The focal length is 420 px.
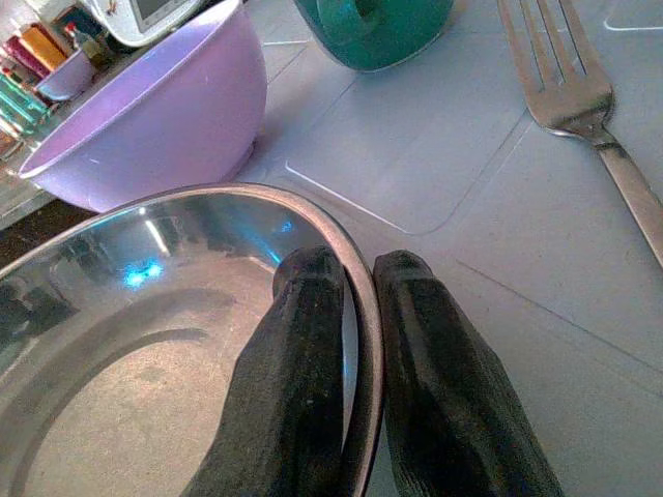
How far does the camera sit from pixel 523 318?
3.70 inches

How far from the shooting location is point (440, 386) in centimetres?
6.0

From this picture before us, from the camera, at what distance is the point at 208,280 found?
0.163 meters

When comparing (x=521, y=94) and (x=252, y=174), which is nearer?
(x=521, y=94)

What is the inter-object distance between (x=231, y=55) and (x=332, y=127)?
0.056m

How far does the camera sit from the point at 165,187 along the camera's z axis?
0.178 meters

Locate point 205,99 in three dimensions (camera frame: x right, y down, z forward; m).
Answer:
(-0.053, -0.061, 0.178)

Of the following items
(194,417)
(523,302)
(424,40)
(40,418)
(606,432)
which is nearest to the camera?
(606,432)

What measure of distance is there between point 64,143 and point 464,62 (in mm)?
223

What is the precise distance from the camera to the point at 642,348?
8.0 cm

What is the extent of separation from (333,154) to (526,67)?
0.081 meters

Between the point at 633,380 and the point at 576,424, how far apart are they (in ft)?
0.044

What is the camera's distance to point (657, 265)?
87 mm

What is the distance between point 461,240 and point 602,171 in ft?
0.129

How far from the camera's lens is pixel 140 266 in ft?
0.564

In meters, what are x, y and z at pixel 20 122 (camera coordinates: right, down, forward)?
(-0.664, -0.259, 0.894)

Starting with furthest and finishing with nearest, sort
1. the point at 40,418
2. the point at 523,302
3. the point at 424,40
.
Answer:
the point at 424,40, the point at 40,418, the point at 523,302

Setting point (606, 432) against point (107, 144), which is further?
point (107, 144)

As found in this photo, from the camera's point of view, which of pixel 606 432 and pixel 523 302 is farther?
pixel 523 302

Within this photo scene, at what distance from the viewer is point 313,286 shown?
3.06 inches

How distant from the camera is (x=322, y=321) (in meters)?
0.070

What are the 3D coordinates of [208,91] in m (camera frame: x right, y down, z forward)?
(-0.052, -0.065, 0.179)

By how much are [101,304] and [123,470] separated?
72mm
